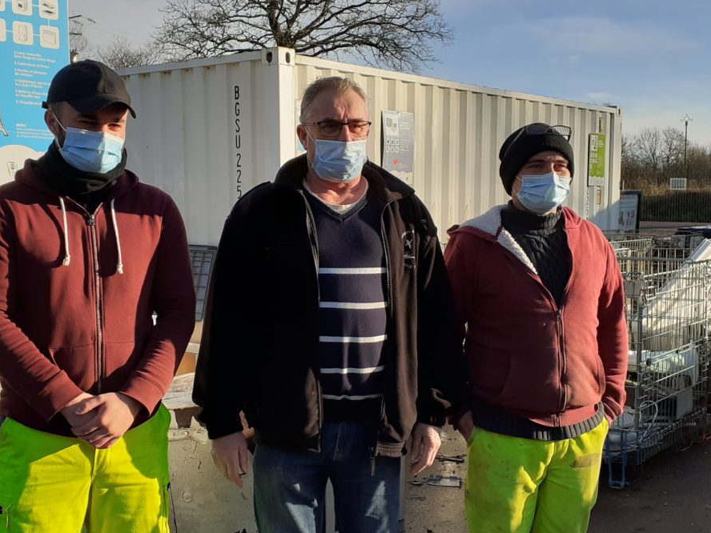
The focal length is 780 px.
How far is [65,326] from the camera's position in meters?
2.09

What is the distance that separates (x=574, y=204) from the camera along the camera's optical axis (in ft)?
32.1

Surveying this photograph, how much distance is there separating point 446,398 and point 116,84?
55.1 inches

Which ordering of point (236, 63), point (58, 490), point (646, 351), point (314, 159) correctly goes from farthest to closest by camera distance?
point (236, 63)
point (646, 351)
point (314, 159)
point (58, 490)

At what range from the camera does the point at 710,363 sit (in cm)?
550

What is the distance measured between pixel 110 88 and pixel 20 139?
3.63 m

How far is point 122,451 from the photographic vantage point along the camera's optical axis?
7.04 ft

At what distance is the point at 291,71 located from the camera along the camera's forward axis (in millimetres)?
5959

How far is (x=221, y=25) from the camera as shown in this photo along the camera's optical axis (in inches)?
1158

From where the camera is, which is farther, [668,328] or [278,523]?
[668,328]

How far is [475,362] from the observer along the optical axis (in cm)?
270

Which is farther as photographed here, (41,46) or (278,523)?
(41,46)

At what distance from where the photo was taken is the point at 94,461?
6.91 ft

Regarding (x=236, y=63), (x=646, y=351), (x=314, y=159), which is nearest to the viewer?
(x=314, y=159)

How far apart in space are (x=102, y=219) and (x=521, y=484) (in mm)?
1584

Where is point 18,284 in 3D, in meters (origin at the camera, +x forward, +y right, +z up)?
(2.09, -0.91, -0.05)

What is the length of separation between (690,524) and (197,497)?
2.96 metres

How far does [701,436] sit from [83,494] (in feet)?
16.9

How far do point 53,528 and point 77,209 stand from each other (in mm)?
869

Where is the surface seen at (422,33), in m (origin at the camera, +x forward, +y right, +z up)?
(30.39, 2.58, 9.01)

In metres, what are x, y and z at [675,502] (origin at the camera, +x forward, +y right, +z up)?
(4.74, 1.95, -1.44)

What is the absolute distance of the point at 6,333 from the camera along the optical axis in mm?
2004

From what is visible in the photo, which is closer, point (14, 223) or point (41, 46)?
point (14, 223)
